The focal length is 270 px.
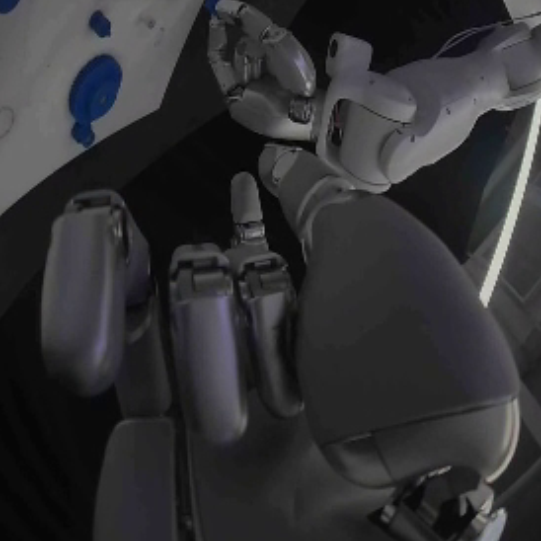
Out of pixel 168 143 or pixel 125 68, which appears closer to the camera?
pixel 125 68

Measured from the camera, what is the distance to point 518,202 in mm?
1310

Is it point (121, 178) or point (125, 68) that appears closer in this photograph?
point (125, 68)

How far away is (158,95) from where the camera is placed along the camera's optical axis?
34.8 centimetres

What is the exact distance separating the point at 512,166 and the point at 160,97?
3.019 m

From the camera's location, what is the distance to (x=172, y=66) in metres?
0.321

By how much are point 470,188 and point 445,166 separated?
21.0 centimetres

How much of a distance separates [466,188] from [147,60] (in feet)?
4.341

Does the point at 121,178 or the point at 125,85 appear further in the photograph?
the point at 121,178

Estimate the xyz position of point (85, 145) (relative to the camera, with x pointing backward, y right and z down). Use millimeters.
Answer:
(-240, -203, -97)

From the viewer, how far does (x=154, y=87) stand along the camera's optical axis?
324 millimetres

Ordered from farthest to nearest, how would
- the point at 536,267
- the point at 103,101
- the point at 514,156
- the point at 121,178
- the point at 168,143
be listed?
the point at 514,156
the point at 536,267
the point at 168,143
the point at 121,178
the point at 103,101

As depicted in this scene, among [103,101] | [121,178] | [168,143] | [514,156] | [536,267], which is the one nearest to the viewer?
[103,101]

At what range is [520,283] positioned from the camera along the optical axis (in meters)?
1.547

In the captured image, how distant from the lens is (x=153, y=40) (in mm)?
246

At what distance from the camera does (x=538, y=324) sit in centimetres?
131.8

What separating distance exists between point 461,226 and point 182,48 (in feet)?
4.146

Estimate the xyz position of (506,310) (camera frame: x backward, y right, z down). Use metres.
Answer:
(-1.595, 1.869, 0.346)

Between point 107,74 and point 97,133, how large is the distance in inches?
3.54

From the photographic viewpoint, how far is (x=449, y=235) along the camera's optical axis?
1031 mm

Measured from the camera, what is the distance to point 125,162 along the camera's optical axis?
39.7cm

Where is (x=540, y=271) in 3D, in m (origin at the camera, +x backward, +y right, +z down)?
(-1.413, 2.125, 0.104)

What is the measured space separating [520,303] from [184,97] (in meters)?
2.435
